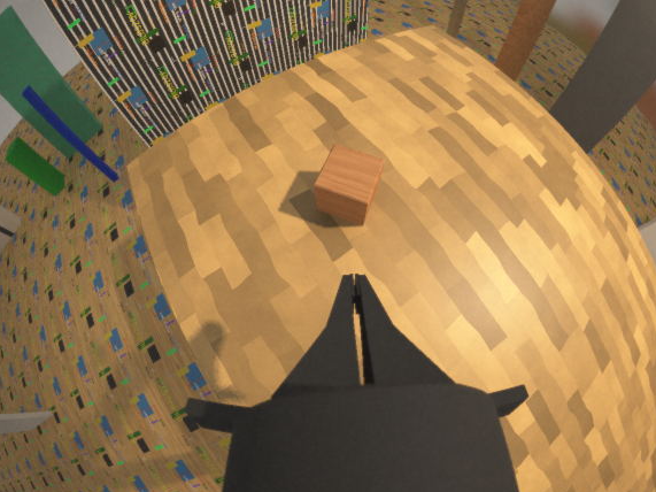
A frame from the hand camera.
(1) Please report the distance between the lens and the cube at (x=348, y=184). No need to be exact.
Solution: 26 cm.
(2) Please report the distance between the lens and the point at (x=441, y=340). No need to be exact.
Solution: 26 cm.
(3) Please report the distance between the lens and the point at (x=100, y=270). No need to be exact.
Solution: 112 cm.
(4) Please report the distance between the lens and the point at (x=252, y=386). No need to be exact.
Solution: 25 cm.
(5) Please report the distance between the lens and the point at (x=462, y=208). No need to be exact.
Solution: 31 cm.
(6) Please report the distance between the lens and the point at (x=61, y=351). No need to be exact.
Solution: 97 cm.
